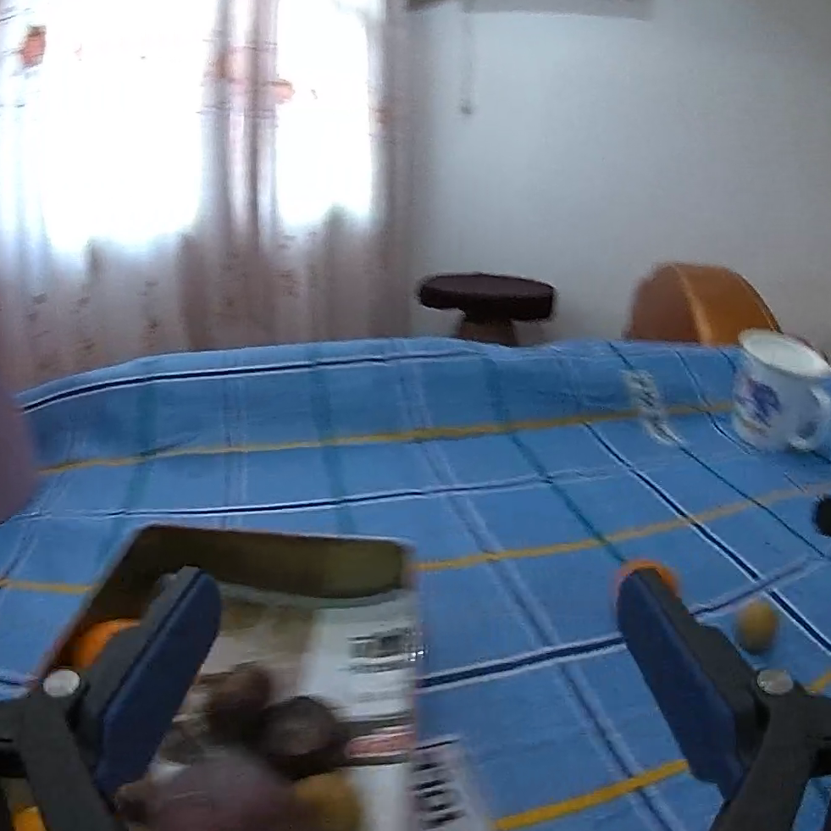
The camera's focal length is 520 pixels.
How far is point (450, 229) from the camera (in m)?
2.502
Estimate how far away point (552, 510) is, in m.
0.346
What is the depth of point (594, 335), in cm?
248.7
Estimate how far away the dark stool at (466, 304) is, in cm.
217.7
